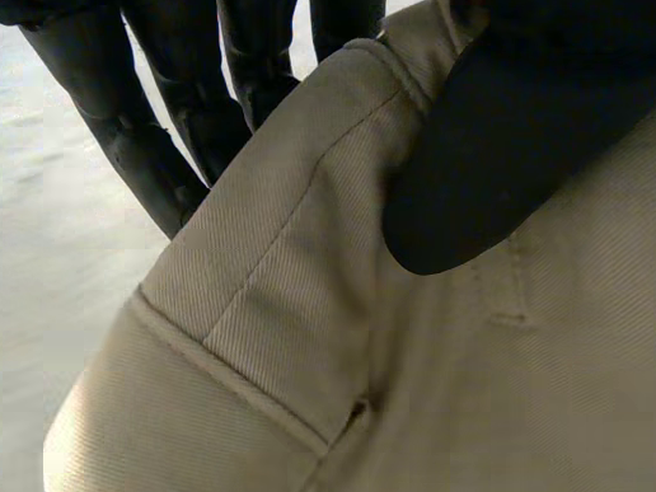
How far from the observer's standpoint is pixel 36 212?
23.47 inches

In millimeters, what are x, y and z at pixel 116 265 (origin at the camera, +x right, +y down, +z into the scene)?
(-250, 23, 589)

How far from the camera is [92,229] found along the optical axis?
1.977ft

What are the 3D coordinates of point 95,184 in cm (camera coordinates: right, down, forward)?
(-29.2, -7.6, 63.0)

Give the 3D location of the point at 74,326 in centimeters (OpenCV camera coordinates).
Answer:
(-28.2, 8.9, 54.8)

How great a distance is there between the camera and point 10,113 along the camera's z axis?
0.650m

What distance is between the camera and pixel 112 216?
61.5 centimetres

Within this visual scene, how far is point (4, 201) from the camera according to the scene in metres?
0.593

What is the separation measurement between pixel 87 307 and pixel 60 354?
0.058 metres

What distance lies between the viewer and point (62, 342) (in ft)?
1.761

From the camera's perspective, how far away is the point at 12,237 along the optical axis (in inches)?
22.69

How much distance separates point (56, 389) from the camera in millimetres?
515

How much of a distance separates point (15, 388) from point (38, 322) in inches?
2.86

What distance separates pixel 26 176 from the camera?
615 millimetres
